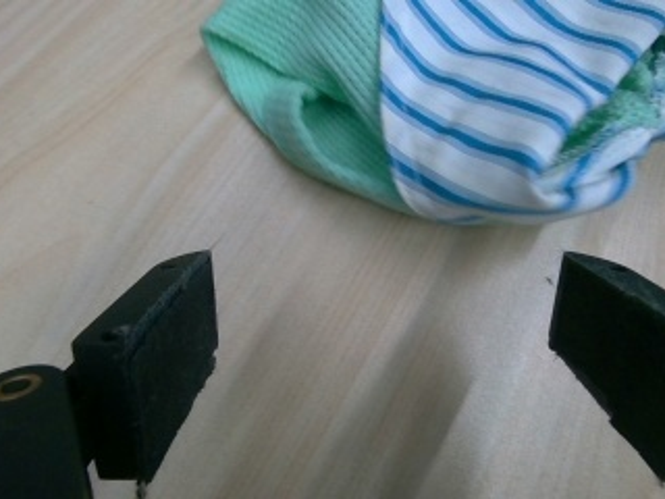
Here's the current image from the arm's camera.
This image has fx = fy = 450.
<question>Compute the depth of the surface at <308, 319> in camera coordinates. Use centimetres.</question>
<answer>Roughly 12.8cm from the viewpoint.</answer>
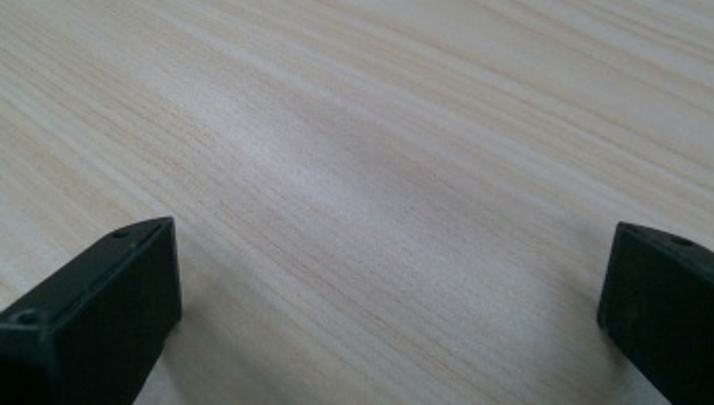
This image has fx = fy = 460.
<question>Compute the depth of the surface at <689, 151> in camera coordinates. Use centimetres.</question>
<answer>Roughly 12.1cm from the viewpoint.</answer>
